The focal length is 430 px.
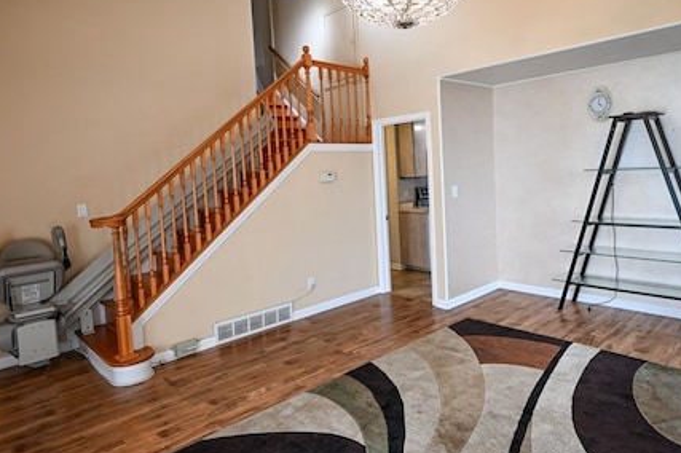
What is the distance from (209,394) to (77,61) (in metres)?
3.43

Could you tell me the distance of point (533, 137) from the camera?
15.3 ft

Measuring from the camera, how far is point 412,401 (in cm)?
293

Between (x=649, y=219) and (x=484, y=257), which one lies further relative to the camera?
(x=484, y=257)

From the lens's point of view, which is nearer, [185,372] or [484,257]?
[185,372]

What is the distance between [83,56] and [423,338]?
4.28m

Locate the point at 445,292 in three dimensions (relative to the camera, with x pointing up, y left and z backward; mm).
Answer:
(-717, -1186, -4693)

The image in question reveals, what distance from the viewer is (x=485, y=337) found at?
3.82 m

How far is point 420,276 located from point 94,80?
4.54 m

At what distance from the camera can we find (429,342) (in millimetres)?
3839

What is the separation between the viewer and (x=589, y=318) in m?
4.05

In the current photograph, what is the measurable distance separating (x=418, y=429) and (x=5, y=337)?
11.2 ft

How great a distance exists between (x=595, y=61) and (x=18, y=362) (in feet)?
19.4

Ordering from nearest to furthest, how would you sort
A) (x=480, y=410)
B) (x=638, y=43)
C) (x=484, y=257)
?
(x=480, y=410) → (x=638, y=43) → (x=484, y=257)

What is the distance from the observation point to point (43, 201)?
4371mm

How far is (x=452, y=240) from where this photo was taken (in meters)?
4.69

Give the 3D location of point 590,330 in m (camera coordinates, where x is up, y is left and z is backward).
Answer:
(-0.95, -2.30, -3.75)

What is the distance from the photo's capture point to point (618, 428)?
242 centimetres

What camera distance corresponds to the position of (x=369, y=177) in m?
5.33

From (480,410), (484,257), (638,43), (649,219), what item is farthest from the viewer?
(484,257)

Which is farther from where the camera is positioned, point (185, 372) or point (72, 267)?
point (72, 267)

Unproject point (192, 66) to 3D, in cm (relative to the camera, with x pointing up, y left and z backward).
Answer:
(190, 170, -515)

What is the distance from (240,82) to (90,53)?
1.60 meters
